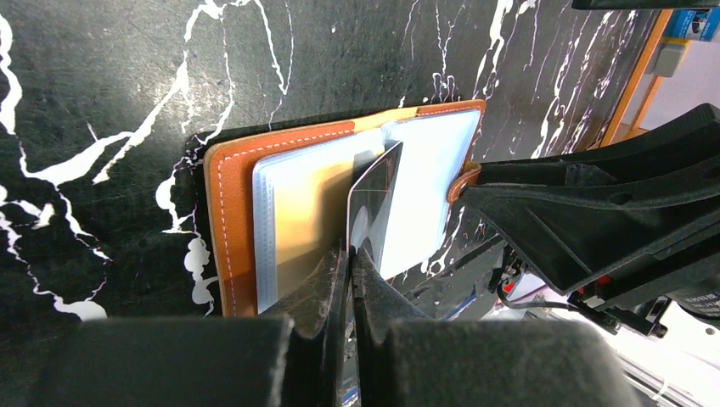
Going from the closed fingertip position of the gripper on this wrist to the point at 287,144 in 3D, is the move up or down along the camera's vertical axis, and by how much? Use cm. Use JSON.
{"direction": "up", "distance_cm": 3.8}

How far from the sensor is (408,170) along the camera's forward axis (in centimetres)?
17.8

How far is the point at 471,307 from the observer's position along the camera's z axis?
409 millimetres

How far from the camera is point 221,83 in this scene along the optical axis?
10.1cm

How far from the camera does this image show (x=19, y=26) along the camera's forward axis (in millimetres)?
69

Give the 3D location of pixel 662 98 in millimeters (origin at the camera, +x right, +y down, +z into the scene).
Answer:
(461, -162, 540)

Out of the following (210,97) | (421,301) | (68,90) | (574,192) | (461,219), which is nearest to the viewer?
(68,90)

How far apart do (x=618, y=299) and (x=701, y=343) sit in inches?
11.06

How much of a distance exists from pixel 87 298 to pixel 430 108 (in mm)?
151

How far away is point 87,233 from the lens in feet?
0.306

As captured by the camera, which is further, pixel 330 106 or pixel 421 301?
pixel 421 301

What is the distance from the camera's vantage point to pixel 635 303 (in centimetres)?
18.9

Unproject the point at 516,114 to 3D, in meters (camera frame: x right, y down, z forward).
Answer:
(0.116, -0.066, 0.260)

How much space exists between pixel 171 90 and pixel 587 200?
181 millimetres

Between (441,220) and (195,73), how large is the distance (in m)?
0.173

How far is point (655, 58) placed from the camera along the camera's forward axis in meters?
0.445

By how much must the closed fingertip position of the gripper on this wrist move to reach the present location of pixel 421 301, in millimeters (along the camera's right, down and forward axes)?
(58, 59, 149)

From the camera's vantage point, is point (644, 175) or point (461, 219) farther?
point (461, 219)

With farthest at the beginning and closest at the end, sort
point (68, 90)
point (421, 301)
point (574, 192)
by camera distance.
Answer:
1. point (421, 301)
2. point (574, 192)
3. point (68, 90)

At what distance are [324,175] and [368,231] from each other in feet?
0.141

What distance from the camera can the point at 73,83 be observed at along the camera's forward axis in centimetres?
7.8

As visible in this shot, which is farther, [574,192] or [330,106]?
[574,192]

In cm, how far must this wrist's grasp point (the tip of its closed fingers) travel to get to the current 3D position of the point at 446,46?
10.3

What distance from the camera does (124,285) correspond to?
0.107 meters

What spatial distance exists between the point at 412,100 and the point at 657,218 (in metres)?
0.124

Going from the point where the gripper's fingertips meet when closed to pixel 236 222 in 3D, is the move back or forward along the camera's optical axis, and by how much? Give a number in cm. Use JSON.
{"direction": "back", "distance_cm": 3.3}

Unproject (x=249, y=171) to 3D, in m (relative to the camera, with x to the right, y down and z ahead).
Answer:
(-0.032, -0.011, 0.112)
